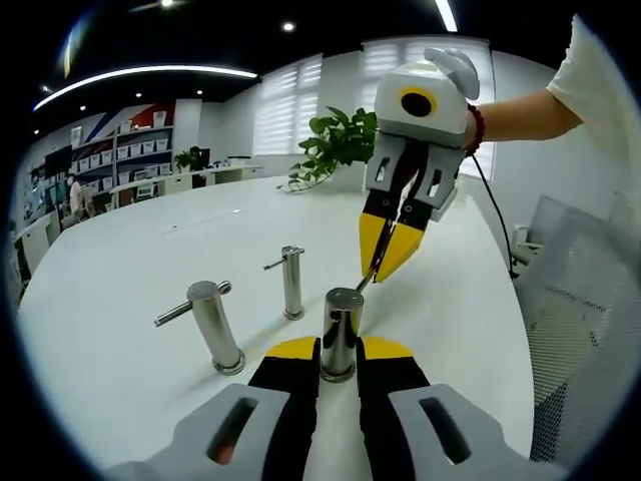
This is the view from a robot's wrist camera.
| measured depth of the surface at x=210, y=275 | 22.1 centimeters. |
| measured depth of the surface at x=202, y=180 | 327.0 centimeters. |
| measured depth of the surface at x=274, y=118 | 336.9 centimeters. |
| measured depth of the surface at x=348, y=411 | 9.9 centimeters. |
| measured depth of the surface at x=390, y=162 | 16.2 centimeters. |
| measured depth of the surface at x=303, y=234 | 35.9 centimeters. |
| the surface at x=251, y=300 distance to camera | 19.1 centimeters. |
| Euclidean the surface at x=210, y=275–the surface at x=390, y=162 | 22.8 centimeters. |
